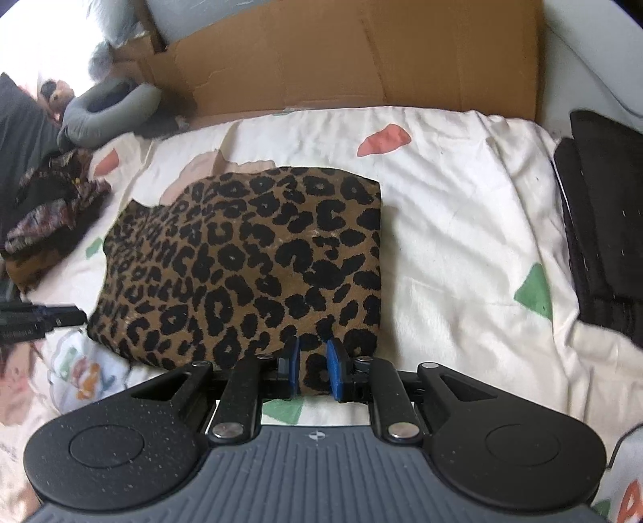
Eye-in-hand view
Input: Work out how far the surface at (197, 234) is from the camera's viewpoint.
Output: Approx. 23.6 cm
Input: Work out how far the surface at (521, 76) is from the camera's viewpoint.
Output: Approx. 24.0 cm
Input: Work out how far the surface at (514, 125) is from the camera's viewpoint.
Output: Approx. 27.3 cm
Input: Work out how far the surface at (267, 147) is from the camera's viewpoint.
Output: Approx. 38.8 cm
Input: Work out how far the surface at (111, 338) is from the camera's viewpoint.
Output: Approx. 22.3 cm
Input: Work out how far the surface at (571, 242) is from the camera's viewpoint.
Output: Approx. 17.9 cm
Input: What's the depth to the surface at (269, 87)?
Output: Approx. 49.0 cm
